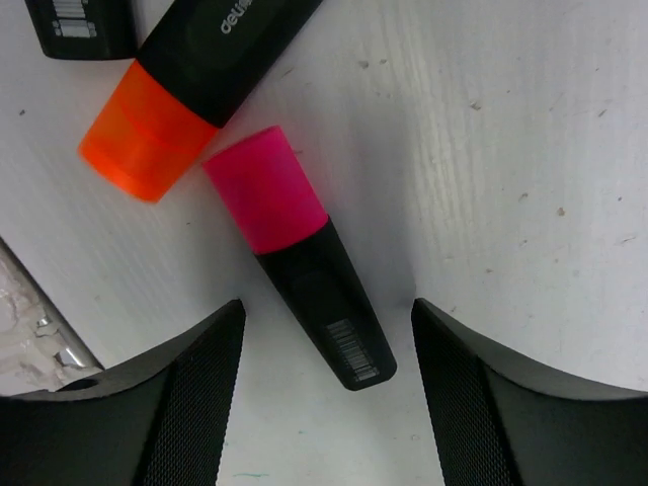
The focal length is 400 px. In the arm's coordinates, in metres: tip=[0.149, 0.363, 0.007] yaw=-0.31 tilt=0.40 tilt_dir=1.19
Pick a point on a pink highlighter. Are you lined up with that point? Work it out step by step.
Pink highlighter: pixel (301, 265)
Where the gripper would land: (328, 297)
Gap right in the picture ≈ -0.009 m
Gap up in the picture ≈ 0.022 m
Picture right, in the arm's axes = (cos(yaw), sin(yaw)) = (cos(-0.31), sin(-0.31)) = (0.952, -0.305)
Picture up, in the arm's axes = (-sin(yaw), cos(yaw)) = (0.305, 0.952)
Move = gap right × picture right + gap up × picture up = -0.009 × (0.952, -0.305) + 0.022 × (0.305, 0.952) = (-0.002, 0.024) m
Target = tip + move = (0.149, 0.363) + (-0.002, 0.024) = (0.147, 0.387) m
Distance to move = √((-0.002)² + 0.024²) = 0.024 m
Lined up (within 0.02 m)? 0.024 ≥ 0.02, so no
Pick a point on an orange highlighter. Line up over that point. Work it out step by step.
Orange highlighter: pixel (187, 96)
Where the gripper would land: (328, 297)
Gap right in the picture ≈ -0.036 m
Gap up in the picture ≈ 0.073 m
Picture right, in the arm's axes = (cos(yaw), sin(yaw)) = (cos(-0.31), sin(-0.31)) = (0.952, -0.305)
Picture up, in the arm's axes = (-sin(yaw), cos(yaw)) = (0.305, 0.952)
Move = gap right × picture right + gap up × picture up = -0.036 × (0.952, -0.305) + 0.073 × (0.305, 0.952) = (-0.012, 0.080) m
Target = tip + move = (0.149, 0.363) + (-0.012, 0.080) = (0.137, 0.443) m
Distance to move = √((-0.012)² + 0.080²) = 0.081 m
Lined up already (within 0.02 m)? 0.081 ≥ 0.02, so no
